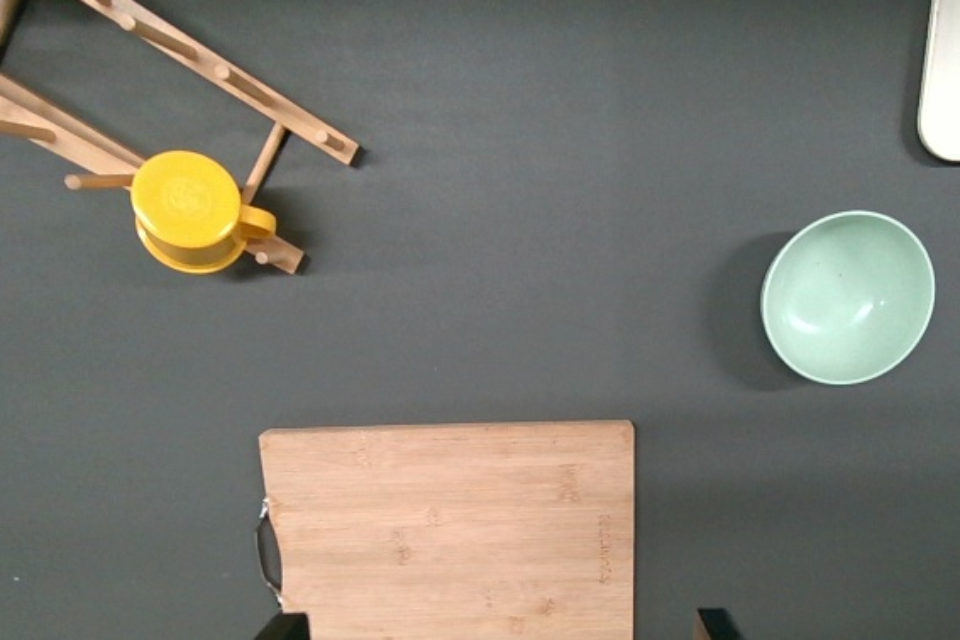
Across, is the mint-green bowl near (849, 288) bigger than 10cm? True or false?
True
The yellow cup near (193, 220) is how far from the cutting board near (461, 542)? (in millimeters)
Roughly 334mm
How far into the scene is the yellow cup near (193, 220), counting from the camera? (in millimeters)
Roughly 443mm
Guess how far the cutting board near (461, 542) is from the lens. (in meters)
Roughly 0.594m
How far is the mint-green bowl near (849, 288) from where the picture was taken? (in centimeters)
Roughly 54.3cm
